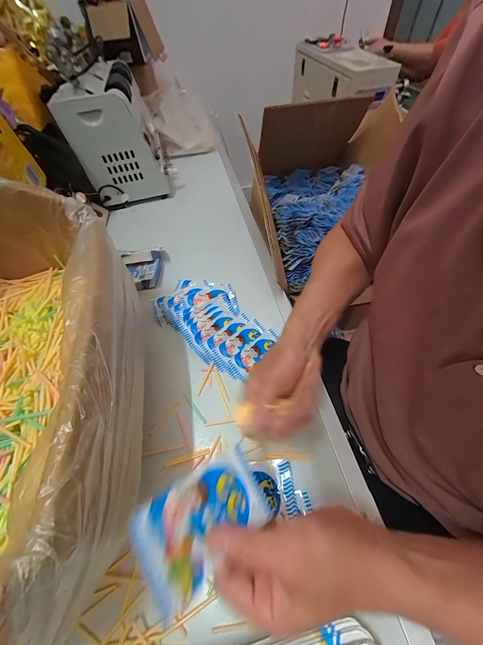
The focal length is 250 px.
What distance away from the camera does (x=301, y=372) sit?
0.283 meters

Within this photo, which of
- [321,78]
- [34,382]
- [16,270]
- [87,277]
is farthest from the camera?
[321,78]

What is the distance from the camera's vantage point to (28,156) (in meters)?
0.532

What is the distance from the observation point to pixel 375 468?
0.323m

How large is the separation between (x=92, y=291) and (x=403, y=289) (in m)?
0.316

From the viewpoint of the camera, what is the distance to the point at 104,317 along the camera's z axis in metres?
0.255

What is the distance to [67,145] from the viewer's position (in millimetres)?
595

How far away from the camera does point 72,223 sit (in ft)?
1.106

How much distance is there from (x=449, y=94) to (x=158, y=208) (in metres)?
0.838

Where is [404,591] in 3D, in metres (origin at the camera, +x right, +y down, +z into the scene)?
(0.106, 0.174, 0.160)

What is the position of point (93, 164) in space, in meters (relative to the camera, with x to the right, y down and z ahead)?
(-0.404, -0.431, 0.672)

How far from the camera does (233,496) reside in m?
0.217

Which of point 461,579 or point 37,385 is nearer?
point 461,579

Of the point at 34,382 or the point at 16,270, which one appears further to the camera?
the point at 16,270

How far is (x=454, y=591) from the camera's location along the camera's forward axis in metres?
0.167

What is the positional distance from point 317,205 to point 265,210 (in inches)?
7.62

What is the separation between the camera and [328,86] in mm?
1121

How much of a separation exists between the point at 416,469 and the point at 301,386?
0.154m

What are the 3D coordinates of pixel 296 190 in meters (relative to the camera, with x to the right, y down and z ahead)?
(0.163, -0.391, 0.730)

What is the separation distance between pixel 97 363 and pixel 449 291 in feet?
0.972

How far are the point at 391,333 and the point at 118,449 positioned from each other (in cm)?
29.8

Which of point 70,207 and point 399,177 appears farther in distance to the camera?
point 70,207

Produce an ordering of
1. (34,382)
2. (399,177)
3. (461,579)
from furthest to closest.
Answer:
(34,382), (399,177), (461,579)
